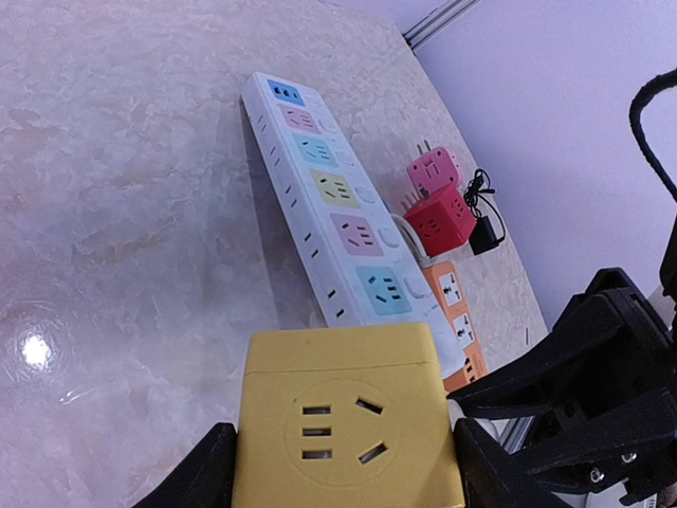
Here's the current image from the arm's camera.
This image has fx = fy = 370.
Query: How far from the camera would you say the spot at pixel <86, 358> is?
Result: 18.9 cm.
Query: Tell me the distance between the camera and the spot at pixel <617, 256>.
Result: 56.2 cm.
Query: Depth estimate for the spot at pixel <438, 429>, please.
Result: 8.8 cm.
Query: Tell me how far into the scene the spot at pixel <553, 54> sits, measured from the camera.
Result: 55.3 cm.
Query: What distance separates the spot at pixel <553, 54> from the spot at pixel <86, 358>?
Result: 80.0 cm.
